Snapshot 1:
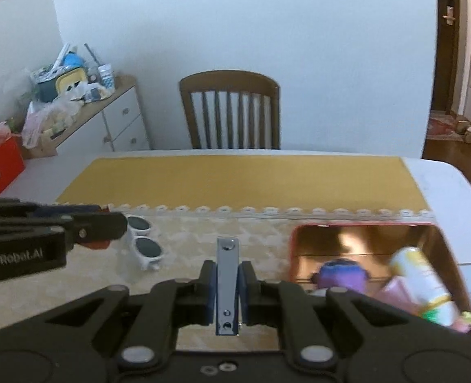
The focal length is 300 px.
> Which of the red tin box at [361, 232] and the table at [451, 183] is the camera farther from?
table
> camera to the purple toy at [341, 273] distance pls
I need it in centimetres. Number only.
27.0
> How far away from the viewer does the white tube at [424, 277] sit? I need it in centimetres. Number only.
25.1
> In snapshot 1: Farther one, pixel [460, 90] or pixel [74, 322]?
pixel [460, 90]
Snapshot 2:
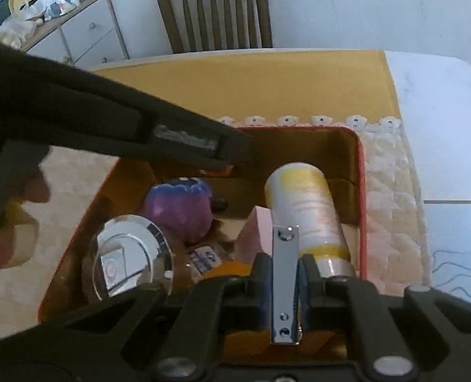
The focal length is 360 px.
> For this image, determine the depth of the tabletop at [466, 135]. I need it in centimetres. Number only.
30.2
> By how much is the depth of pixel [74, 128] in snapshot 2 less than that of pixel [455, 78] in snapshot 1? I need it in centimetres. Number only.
210.8
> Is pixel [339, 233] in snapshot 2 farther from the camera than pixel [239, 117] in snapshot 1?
no
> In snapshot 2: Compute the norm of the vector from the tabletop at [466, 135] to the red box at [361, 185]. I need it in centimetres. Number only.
18.6
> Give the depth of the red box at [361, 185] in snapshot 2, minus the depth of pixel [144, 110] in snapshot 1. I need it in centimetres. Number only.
-107.7
